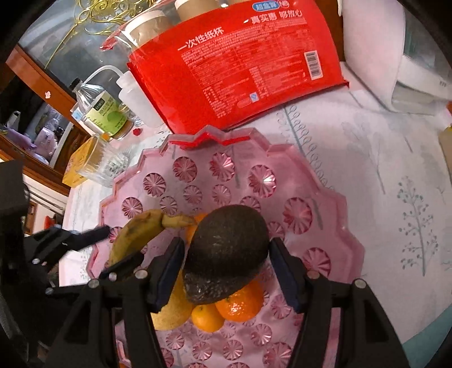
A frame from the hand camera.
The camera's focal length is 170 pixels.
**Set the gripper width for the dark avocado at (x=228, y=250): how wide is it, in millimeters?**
Approximately 47 millimeters.

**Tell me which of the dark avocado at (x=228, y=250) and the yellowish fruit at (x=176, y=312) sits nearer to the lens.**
Closer: the dark avocado

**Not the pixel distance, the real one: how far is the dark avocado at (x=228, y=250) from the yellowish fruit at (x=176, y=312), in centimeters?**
Estimated: 8.6 centimeters.

